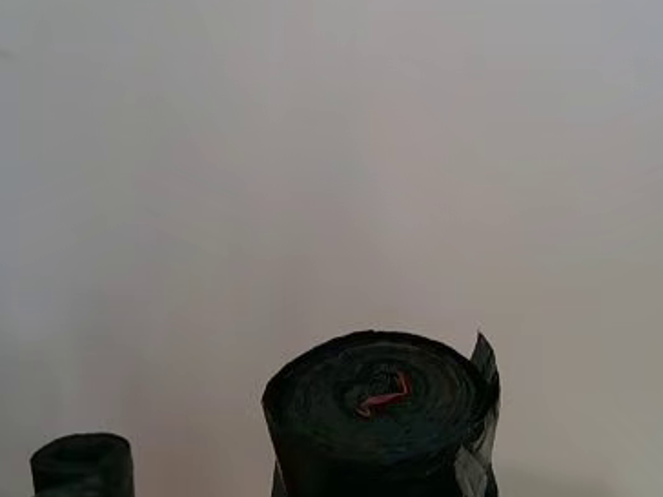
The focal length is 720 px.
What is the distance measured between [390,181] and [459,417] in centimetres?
32.0

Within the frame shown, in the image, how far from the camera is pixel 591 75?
0.394 m

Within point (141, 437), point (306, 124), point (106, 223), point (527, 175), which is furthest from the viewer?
point (141, 437)

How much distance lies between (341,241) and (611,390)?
7.53 inches

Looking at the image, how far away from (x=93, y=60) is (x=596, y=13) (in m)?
0.312

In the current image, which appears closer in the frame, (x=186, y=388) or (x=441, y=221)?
(x=441, y=221)

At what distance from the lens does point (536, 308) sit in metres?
0.434

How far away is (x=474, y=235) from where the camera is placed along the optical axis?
0.433 metres

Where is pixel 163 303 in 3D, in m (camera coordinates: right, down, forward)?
(-0.116, 0.038, 0.503)

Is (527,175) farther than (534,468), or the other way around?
(534,468)

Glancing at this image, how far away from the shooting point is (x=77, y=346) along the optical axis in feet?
1.743

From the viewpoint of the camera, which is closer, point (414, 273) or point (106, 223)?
point (414, 273)

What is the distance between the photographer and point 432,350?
0.143 metres

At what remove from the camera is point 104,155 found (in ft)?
1.599

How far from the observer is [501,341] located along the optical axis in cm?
44.5

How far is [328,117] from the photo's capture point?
1.444ft

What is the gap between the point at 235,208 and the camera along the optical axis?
0.472 metres

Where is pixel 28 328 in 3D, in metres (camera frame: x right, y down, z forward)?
(-0.223, 0.059, 0.539)

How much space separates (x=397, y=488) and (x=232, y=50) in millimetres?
370

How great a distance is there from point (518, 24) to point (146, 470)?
0.407m

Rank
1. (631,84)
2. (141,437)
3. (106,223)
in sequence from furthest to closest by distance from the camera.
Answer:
1. (141,437)
2. (106,223)
3. (631,84)

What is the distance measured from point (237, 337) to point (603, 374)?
0.787 feet

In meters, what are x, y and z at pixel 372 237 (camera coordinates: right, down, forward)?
(0.026, -0.007, 0.451)
